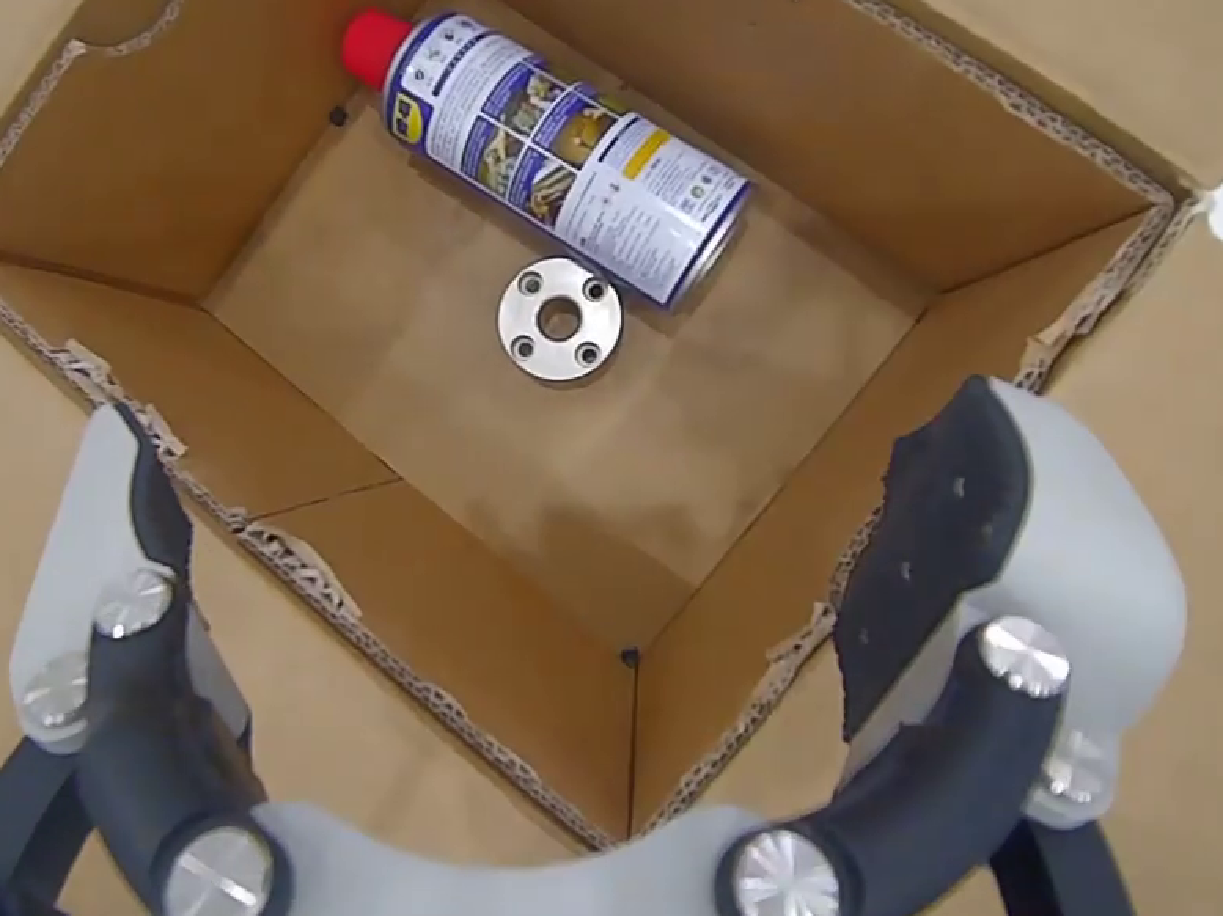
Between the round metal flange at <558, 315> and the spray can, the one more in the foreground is the spray can.
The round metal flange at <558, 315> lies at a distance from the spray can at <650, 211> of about 8.3 cm.
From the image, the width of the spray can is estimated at 5.6 cm.
